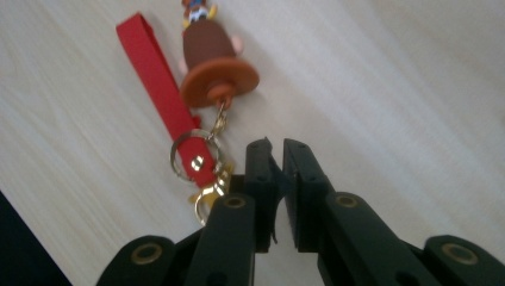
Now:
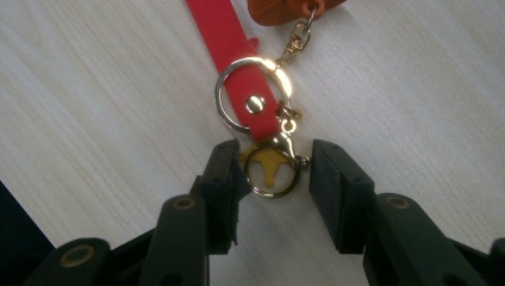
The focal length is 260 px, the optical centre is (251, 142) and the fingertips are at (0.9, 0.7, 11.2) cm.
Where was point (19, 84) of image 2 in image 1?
[40, 152]
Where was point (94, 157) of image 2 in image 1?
[91, 203]
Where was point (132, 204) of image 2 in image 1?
[119, 237]
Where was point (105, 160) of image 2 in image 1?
[99, 205]
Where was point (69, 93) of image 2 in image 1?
[74, 158]
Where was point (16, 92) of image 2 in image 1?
[38, 158]
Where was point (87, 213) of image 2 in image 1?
[86, 245]
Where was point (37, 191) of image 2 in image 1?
[51, 229]
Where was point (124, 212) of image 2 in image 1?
[113, 244]
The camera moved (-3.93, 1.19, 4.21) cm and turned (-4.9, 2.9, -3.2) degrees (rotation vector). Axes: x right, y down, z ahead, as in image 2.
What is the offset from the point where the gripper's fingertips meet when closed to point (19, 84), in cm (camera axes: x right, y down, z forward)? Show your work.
Match in image 1: (40, 152)
Lens distortion: small
Without the rotation = (40, 152) rotated by (4.9, -2.9, 3.2) degrees = (17, 117)
Shift in y = 117 - 84 = 33 px
Pixels from centre = 117 - 142 = -25 px
Depth = (focal length · move down - pixels from centre · move ahead) / shift = (260 · 1.19 - (-25) · 4.21) / 33 = (309.4 - (-105.25)) / 33 = 414.65 / 33 = 12.6 cm
Right of the camera ≈ -11.4 cm
Down from the camera ≈ -2.9 cm
From the fingertips = (right, down, depth) - fingertips = (-11.4, -2.9, 12.6) - (0.9, 0.7, 11.2) = (-12.3, -3.6, 1.4) cm
Between the fingers? no
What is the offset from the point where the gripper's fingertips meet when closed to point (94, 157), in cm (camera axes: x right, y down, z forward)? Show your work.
Match in image 1: (91, 203)
Lens distortion: small
Without the rotation = (91, 203) rotated by (4.9, -2.9, 3.2) degrees = (72, 172)
Shift in x = 72 - 94 = -22 px
Pixels from centre = 72 - 251 = -179 px
Depth = (focal length · move right - pixels from centre · move ahead) / shift = (260 · (-3.93) - (-179) · 4.21) / (-22) = (-1021.8 - (-753.59)) / (-22) = -268.21 / (-22) = 12.2 cm
Right of the camera = (x - centre x) · depth / focal length = (94 - 251) · 12.2 / 260 = -7.4 cm
Down from the camera = (y - centre y) · depth / focal length = (157 - 142) · 12.2 / 260 = 0.7 cm
From the fingertips = (right, down, depth) - fingertips = (-7.4, 0.7, 12.2) - (0.9, 0.7, 11.2) = (-8.3, 0.0, 1.0) cm
Between the fingers? no
